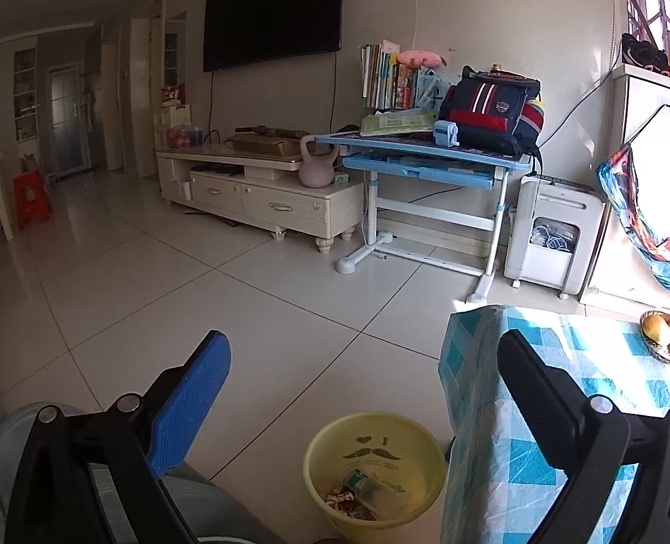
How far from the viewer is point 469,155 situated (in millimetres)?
881

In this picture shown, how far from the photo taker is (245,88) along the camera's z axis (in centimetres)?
190.9

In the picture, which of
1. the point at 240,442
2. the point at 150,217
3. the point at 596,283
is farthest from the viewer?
the point at 150,217

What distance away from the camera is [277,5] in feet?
4.729

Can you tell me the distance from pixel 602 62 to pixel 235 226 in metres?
2.091

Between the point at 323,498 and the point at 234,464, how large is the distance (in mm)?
244

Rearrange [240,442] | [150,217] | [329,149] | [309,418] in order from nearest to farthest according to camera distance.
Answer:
1. [240,442]
2. [309,418]
3. [329,149]
4. [150,217]

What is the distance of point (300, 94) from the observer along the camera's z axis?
170.3 centimetres

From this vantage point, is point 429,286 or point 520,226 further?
point 429,286

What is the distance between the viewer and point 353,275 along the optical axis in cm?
141.4

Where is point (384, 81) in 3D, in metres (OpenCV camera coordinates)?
(0.201, -0.807, 1.242)

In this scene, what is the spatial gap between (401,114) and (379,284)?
70.1 cm

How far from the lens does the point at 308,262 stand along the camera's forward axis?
1.530 meters

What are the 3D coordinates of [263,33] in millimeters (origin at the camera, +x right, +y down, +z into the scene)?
(-458, -1397, 1581)

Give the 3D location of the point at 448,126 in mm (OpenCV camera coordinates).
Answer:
(346, -444, 907)

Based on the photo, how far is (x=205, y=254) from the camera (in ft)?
5.256

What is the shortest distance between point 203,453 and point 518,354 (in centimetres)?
82.2

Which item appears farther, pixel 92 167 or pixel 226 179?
pixel 92 167

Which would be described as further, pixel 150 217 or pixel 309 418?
pixel 150 217

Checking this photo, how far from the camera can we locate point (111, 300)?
4.029ft

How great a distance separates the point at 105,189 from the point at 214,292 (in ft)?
8.915

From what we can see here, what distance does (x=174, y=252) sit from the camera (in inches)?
64.34

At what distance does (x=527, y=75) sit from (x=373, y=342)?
1.239 m
